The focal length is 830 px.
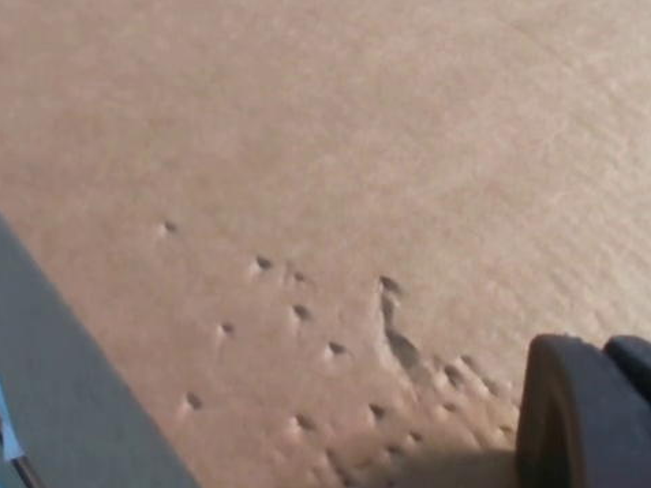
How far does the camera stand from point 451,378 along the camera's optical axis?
0.394 ft

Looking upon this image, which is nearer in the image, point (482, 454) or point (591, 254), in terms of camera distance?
point (482, 454)

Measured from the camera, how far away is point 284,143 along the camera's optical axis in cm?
14.4

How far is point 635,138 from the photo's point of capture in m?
0.159

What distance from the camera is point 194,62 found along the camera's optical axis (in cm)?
15.4

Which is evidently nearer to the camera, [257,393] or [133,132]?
[257,393]

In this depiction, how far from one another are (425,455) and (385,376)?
0.012 m

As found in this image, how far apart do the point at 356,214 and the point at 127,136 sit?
0.042 meters

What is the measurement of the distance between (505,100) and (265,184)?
5.2 cm

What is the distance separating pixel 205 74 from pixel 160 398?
66 mm

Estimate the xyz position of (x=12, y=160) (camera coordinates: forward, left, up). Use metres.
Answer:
(0.135, 0.052, 0.014)

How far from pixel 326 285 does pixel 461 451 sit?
1.21 inches

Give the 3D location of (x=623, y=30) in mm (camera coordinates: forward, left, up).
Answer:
(179, -62, 45)

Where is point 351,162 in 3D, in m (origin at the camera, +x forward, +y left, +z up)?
(0.143, -0.004, 0.014)

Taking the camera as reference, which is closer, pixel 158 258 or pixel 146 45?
pixel 158 258

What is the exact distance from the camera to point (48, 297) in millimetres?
125

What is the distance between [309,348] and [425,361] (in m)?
0.017

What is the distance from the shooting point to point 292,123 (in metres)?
0.147

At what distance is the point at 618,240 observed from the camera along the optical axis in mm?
142

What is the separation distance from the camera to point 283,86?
15.3 cm

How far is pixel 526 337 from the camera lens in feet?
0.415
